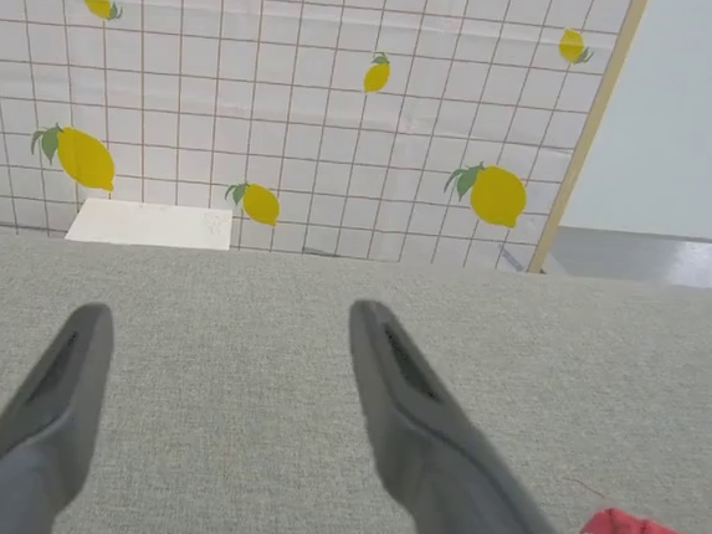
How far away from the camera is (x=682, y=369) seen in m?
0.353

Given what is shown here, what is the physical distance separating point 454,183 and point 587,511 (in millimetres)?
709

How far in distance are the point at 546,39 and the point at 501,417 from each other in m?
0.673

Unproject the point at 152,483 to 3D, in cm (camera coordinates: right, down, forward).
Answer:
(-7.4, 8.0, 21.2)

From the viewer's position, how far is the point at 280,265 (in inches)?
14.98

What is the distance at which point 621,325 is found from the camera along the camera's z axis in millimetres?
384

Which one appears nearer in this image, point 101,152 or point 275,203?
point 101,152

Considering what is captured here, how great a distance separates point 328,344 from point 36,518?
0.786ft

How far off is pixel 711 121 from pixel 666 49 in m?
0.159

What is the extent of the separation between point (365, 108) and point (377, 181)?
0.361 feet

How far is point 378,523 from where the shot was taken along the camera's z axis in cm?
22.2

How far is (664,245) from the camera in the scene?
49.62 inches

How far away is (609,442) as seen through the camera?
287 mm

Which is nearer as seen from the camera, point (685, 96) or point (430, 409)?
point (430, 409)

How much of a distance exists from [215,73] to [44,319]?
0.579 m

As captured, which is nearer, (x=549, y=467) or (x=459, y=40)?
(x=549, y=467)

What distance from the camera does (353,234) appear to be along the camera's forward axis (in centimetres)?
94.9

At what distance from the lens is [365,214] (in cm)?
93.2

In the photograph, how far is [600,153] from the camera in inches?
44.68

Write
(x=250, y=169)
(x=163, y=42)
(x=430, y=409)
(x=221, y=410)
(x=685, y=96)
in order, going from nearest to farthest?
(x=430, y=409)
(x=221, y=410)
(x=163, y=42)
(x=250, y=169)
(x=685, y=96)

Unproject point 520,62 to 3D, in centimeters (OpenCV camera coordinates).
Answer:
(20.1, -26.1, 84.5)

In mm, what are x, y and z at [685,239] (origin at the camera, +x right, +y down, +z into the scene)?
(583, -51, 1261)

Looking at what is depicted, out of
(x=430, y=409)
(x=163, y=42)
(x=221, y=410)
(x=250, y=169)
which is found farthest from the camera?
(x=250, y=169)
